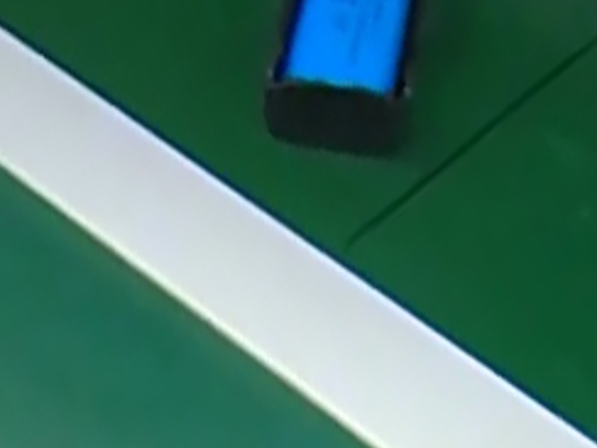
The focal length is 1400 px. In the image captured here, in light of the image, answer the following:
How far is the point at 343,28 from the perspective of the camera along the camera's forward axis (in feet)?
1.49

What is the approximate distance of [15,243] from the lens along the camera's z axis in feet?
1.20

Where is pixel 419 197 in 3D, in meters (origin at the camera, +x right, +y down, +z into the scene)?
(0.039, -0.009, 0.449)

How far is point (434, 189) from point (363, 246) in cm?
2.9

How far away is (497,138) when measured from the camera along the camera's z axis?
451 mm

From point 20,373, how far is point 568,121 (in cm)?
20.2

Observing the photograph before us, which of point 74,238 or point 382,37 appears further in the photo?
point 382,37

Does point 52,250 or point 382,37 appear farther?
point 382,37

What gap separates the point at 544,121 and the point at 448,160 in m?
0.04

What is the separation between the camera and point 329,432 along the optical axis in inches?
13.23

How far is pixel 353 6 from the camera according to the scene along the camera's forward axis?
457 millimetres

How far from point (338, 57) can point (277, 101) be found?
2.6cm

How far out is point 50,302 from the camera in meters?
0.36

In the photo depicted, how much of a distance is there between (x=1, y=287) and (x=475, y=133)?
16.3cm

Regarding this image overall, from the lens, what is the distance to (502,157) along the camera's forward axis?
0.46 metres

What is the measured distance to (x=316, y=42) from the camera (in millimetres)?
447

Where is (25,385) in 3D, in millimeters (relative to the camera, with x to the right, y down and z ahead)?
(-70, 42, 367)

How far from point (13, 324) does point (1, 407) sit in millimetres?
22

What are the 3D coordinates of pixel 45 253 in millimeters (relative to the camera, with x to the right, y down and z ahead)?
(-65, 7, 363)

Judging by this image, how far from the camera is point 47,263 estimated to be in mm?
362

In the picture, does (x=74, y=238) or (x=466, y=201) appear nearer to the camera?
(x=74, y=238)
